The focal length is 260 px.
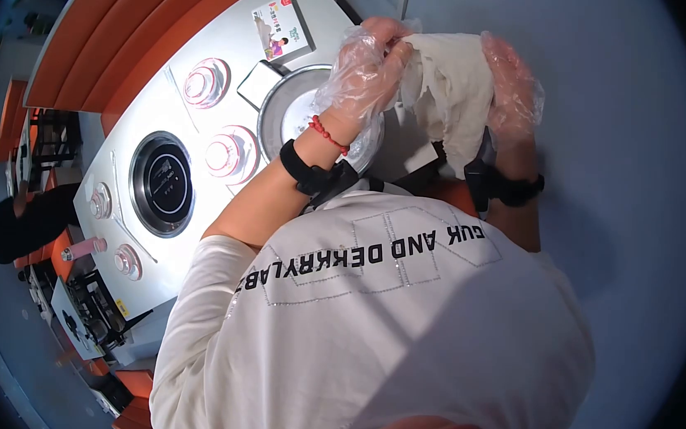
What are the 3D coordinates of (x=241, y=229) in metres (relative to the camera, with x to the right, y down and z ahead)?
(-0.115, 0.018, 0.274)

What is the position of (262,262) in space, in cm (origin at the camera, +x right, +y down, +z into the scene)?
(-6.5, 4.0, 20.0)

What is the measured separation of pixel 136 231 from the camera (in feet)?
2.514

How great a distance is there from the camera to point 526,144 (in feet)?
0.726

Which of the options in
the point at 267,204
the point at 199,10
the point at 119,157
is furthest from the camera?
the point at 199,10

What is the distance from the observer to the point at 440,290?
0.165m

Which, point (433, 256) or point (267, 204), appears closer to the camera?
point (433, 256)

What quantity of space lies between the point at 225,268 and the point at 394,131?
0.519 meters

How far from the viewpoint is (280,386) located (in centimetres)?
12.3

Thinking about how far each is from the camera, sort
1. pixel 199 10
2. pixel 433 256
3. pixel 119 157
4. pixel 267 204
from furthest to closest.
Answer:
1. pixel 199 10
2. pixel 119 157
3. pixel 267 204
4. pixel 433 256

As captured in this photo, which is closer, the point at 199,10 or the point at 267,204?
the point at 267,204

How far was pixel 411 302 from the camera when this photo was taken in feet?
0.532

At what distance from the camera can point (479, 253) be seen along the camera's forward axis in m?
0.176

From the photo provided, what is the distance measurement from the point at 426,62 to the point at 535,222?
25.3 centimetres

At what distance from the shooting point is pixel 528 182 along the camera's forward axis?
246mm

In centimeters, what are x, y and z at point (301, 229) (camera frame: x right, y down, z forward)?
(-3.6, 1.3, 21.6)

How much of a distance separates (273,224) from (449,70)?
0.259 metres

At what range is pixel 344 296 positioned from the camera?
16.9 cm

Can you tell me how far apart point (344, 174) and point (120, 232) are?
1062mm

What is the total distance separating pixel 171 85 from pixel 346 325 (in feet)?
2.948

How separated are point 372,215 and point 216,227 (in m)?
0.183

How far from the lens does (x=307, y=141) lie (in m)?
0.264
